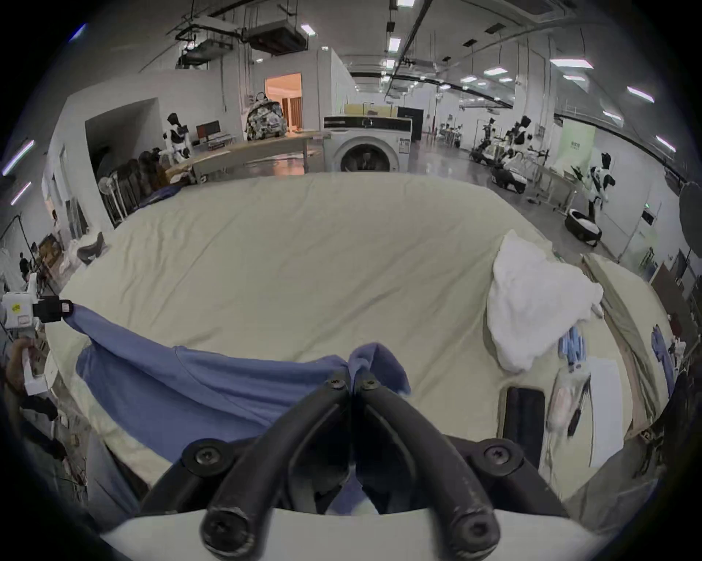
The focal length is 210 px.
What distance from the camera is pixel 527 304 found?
10.91 inches

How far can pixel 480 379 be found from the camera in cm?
22.4

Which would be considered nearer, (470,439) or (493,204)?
(470,439)

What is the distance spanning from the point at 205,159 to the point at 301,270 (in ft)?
3.376

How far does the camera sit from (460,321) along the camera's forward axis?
290 millimetres

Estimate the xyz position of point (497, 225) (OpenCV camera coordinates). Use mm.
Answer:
(455, -171, 528)

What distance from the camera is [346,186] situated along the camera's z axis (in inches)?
27.59

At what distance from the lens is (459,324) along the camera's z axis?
11.26 inches

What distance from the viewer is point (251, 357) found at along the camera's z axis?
0.258m

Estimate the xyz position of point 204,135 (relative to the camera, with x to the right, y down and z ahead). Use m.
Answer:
(-3.599, -3.587, 3.441)

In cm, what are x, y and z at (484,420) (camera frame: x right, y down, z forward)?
(16.6, 17.5, 18.4)

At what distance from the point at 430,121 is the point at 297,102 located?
4.388 m

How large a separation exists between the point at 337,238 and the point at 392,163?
1.148 meters

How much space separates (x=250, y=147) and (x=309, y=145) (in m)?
0.501

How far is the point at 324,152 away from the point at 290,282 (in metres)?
1.279

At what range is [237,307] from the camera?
1.042 ft

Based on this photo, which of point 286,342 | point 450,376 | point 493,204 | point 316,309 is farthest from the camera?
point 493,204

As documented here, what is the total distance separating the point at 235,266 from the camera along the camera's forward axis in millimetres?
391

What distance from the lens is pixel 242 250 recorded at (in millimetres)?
430

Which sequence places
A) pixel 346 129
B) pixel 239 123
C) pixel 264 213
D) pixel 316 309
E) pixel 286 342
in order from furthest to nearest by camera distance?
pixel 239 123, pixel 346 129, pixel 264 213, pixel 316 309, pixel 286 342

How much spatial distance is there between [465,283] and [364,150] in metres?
1.287

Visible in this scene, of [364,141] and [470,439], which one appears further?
[364,141]

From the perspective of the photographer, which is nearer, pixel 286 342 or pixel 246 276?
pixel 286 342
